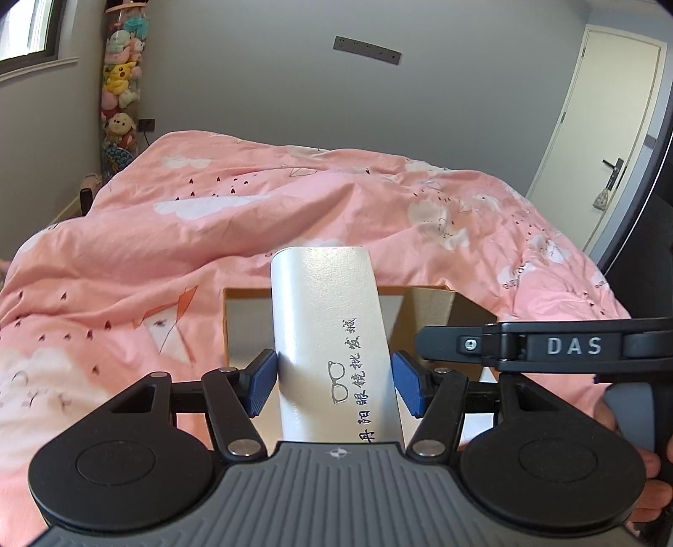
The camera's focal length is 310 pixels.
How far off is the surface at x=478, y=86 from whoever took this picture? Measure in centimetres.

174.2 centimetres.

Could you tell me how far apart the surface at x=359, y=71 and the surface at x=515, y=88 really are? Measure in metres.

1.205 metres.

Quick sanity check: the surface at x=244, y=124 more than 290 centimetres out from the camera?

No.

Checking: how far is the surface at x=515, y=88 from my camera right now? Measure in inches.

68.4 inches.

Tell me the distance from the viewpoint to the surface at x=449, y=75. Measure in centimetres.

168.8 centimetres.

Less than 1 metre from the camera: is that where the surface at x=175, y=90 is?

No.

